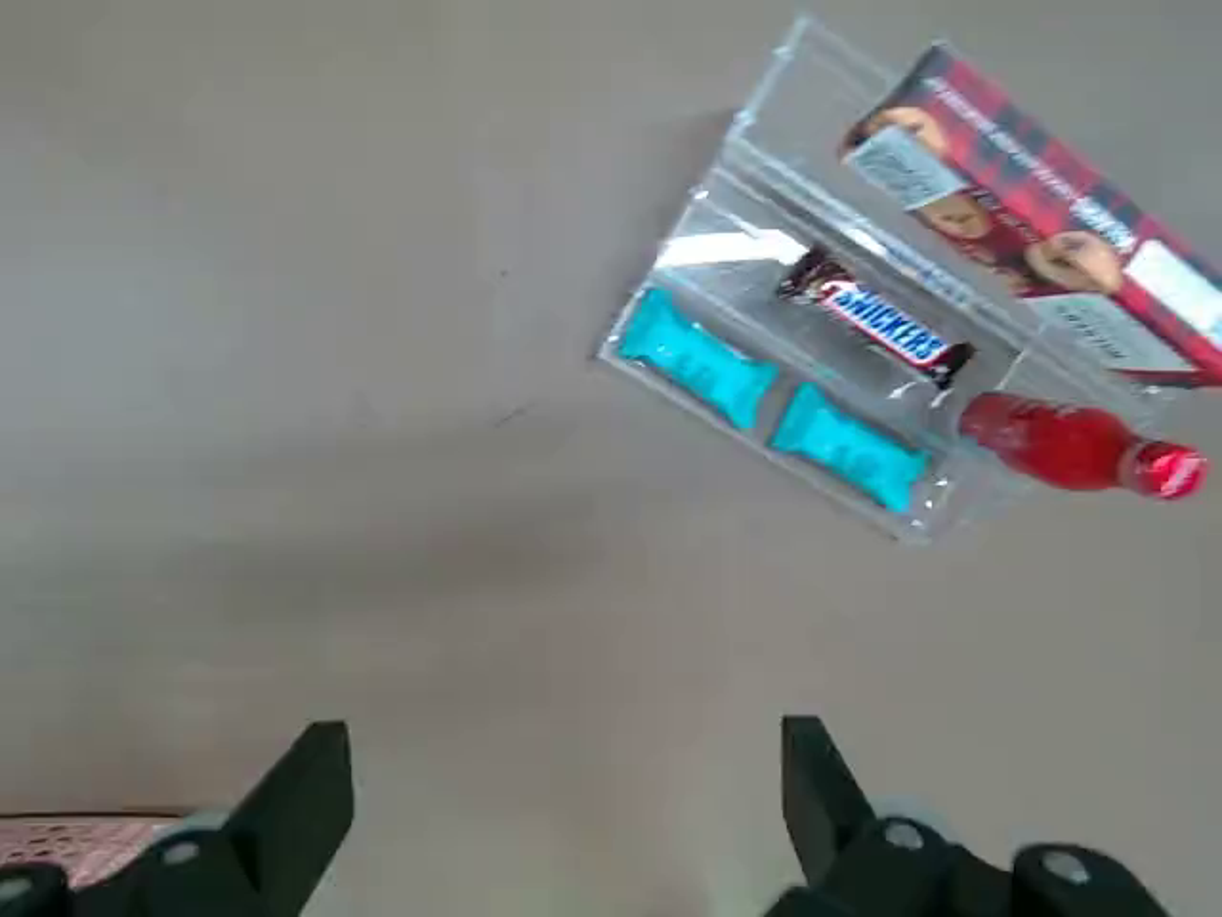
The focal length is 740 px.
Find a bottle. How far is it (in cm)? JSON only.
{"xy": [1072, 447], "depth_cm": 42.1}
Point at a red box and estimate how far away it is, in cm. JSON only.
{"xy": [969, 163], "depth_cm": 36.6}
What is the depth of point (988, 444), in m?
0.504
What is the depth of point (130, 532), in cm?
62.2
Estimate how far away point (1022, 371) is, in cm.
54.9
